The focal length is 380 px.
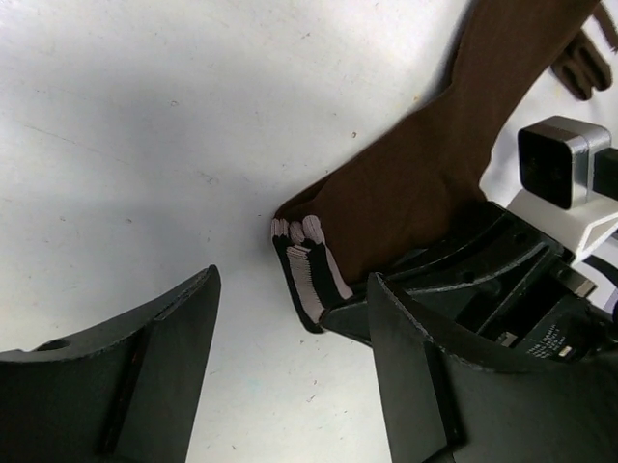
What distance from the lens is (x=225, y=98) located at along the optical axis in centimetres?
14.9

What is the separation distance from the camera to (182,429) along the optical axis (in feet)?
0.351

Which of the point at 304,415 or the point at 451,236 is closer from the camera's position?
the point at 451,236

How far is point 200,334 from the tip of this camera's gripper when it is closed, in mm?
42

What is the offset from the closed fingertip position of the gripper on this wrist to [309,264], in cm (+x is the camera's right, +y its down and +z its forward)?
(0.7, -0.3, 3.3)

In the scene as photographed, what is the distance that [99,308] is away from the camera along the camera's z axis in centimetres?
15.6

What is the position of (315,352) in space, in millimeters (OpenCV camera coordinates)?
(5, 76, 243)

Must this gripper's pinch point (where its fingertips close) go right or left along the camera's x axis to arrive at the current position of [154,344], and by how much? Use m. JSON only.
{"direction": "left", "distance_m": 0.030}

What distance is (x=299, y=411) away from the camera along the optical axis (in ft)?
0.858

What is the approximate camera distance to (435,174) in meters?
0.223

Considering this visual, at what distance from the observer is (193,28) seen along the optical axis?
13.3 centimetres

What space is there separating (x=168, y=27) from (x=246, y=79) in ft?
0.109

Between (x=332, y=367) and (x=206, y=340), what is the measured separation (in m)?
0.150

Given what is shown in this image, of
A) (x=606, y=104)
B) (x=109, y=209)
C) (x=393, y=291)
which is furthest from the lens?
(x=606, y=104)

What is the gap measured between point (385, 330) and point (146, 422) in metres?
0.068

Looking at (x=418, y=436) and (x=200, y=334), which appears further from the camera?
(x=200, y=334)

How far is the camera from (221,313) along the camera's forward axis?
0.626ft

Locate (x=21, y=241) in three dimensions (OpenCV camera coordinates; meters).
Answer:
(-0.100, 0.003, 0.131)

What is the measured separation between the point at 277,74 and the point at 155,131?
0.179ft

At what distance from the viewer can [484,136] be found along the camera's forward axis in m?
0.238

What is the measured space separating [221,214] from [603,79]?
0.949ft

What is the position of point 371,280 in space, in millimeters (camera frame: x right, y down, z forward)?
(24, 17, 141)

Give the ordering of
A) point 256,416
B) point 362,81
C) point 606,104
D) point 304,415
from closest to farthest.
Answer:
point 362,81 → point 256,416 → point 304,415 → point 606,104

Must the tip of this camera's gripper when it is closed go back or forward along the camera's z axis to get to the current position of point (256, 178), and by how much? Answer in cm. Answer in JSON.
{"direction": "forward", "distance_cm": 2.1}

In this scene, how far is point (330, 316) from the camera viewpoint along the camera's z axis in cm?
20.1

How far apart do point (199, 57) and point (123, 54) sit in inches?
1.02

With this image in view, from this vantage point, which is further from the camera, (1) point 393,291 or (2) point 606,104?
(2) point 606,104
